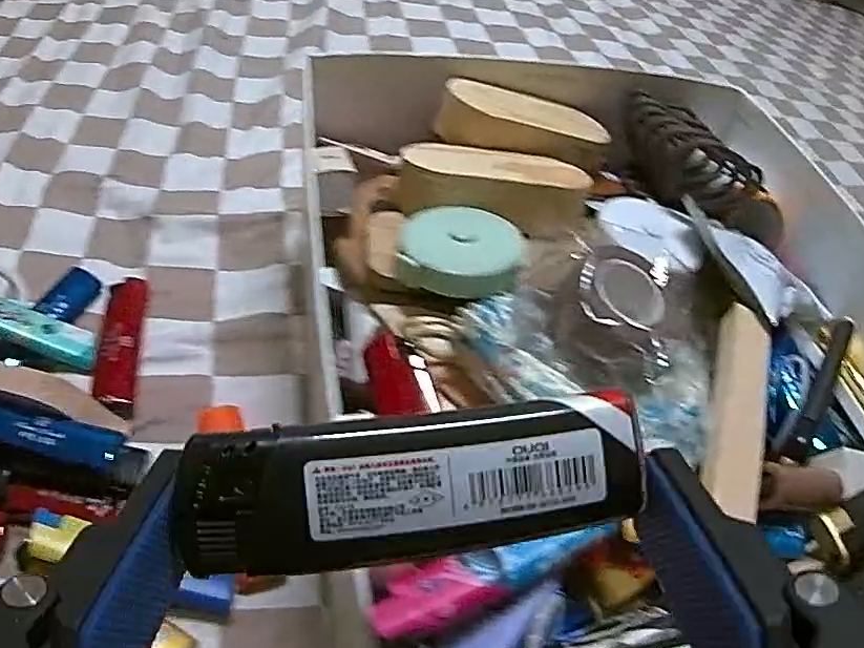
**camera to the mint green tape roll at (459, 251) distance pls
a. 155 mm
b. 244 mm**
b. 244 mm

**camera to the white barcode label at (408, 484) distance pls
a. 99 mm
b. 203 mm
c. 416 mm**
a. 99 mm

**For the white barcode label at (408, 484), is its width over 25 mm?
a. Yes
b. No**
b. No

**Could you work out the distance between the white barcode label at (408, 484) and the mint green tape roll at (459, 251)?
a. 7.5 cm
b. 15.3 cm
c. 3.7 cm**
b. 15.3 cm

